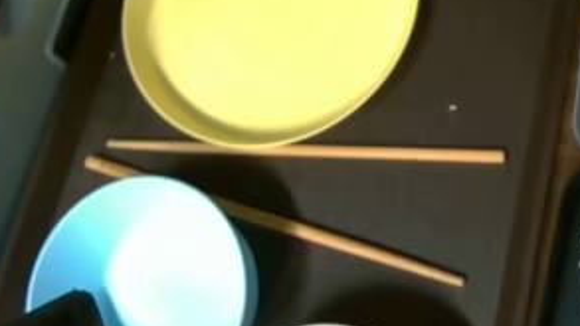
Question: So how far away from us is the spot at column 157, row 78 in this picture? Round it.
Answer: Approximately 42 centimetres

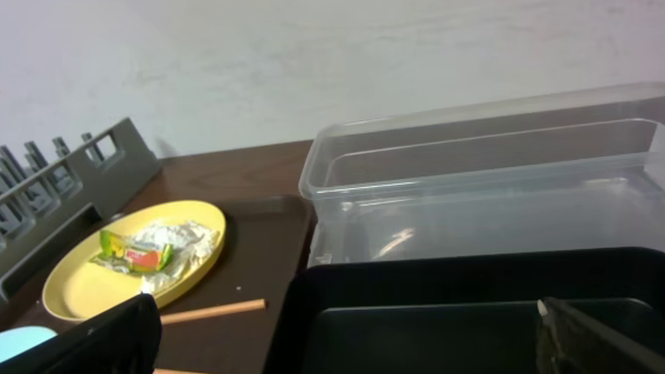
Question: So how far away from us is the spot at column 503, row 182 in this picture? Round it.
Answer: Approximately 26 centimetres

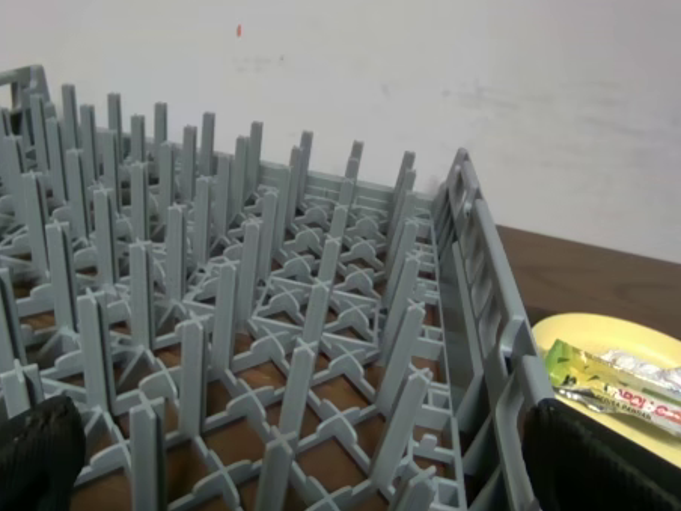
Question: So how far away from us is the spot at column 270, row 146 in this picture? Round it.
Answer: Approximately 60 centimetres

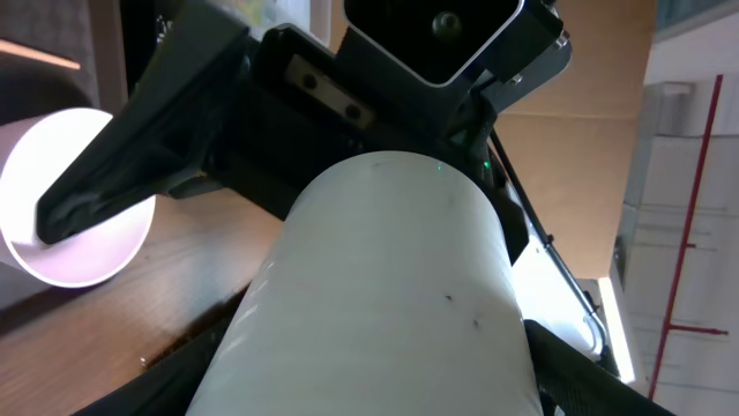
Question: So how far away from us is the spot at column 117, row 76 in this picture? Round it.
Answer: Approximately 32 centimetres

